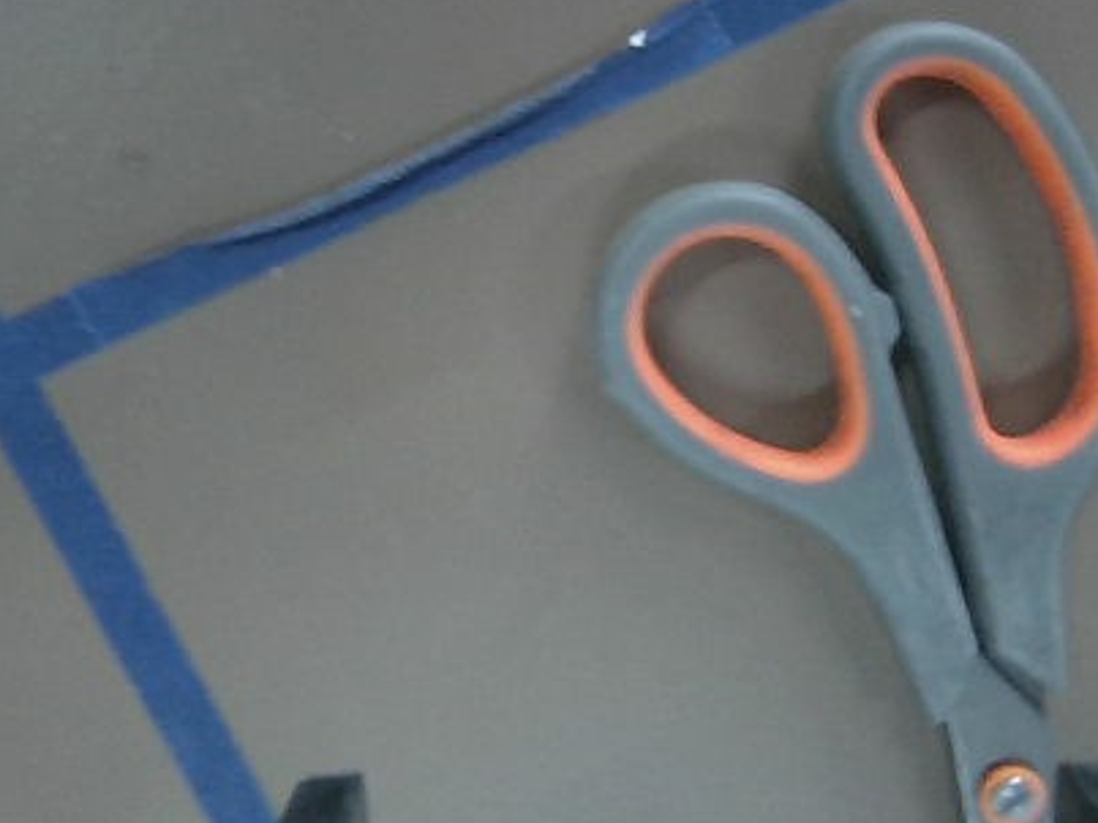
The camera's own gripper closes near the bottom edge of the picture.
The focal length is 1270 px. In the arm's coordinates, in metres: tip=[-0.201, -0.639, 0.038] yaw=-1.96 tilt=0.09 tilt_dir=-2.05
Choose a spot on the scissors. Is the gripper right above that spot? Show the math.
Scissors: pixel (946, 505)
Spot straight below the gripper: (662, 689)
Gap right in the picture: about 0.043 m
Gap up in the picture: about 0.030 m
Picture right, in the arm's axes = (cos(yaw), sin(yaw)) = (cos(-1.96), sin(-1.96)) = (-0.379, -0.925)
Picture up, in the arm's axes = (-sin(yaw), cos(yaw)) = (0.925, -0.379)
Move = gap right * picture right + gap up * picture up = 0.043 * (-0.379, -0.925) + 0.030 * (0.925, -0.379) = (0.011, -0.051) m
New position = tip + move = (-0.201, -0.639) + (0.011, -0.051) = (-0.190, -0.690) m
Distance to move = sqrt(0.011^2 + (-0.051)^2) = 0.052 m
Lined up (within 0.02 m)? 0.052 >= 0.02, so no
